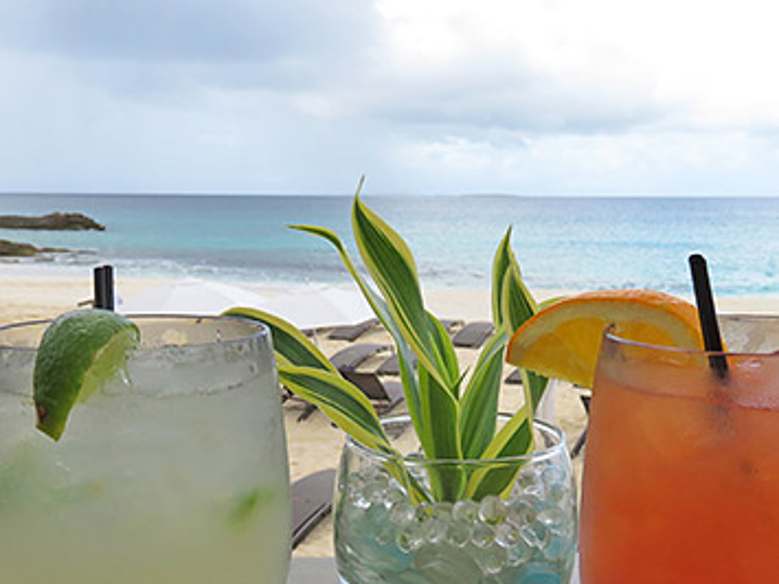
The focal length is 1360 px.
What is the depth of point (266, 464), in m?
0.386
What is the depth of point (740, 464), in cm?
34.6
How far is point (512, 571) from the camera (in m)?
0.454
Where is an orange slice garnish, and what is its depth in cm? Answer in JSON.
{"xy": [589, 323], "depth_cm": 39.2}
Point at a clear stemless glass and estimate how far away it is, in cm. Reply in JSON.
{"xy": [755, 545], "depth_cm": 34.5}
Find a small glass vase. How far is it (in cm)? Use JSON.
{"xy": [455, 547], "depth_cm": 45.3}
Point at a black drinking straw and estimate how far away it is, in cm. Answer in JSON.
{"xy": [110, 304], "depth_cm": 38.5}
